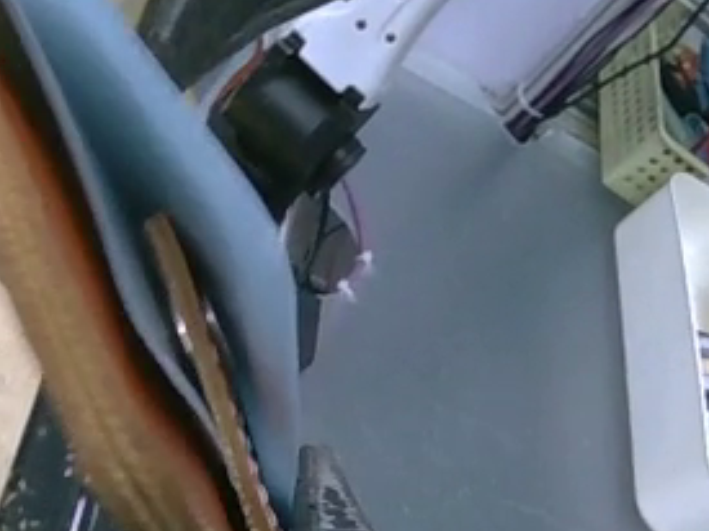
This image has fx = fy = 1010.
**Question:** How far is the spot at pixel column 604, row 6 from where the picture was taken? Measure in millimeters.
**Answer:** About 887mm from the camera.

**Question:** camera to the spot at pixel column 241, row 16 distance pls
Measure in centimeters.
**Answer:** The spot at pixel column 241, row 16 sits about 16.5cm away.

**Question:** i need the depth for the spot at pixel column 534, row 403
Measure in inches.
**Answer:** 30.1in.

